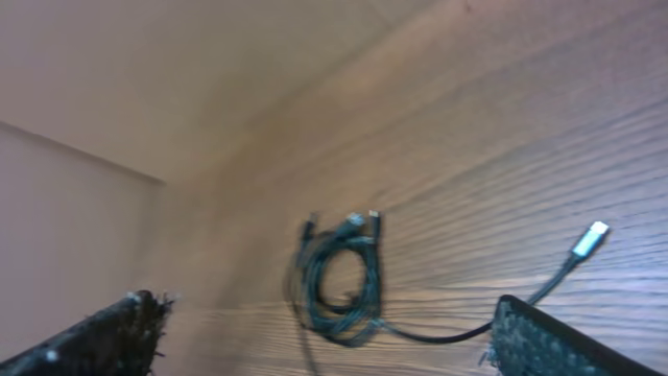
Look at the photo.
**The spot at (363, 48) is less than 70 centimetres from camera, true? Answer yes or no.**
Yes.

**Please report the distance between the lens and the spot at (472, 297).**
30.6 centimetres.

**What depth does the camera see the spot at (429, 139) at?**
39.5 centimetres.

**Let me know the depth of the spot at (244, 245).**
59.4 centimetres.

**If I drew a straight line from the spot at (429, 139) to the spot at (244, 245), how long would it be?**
36.9 centimetres.

